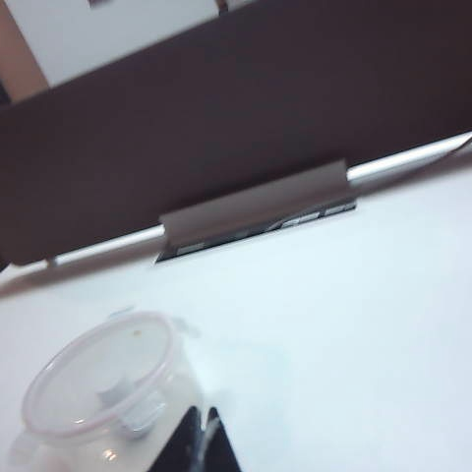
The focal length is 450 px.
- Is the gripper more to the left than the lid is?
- no
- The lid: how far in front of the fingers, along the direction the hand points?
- 9.6 in
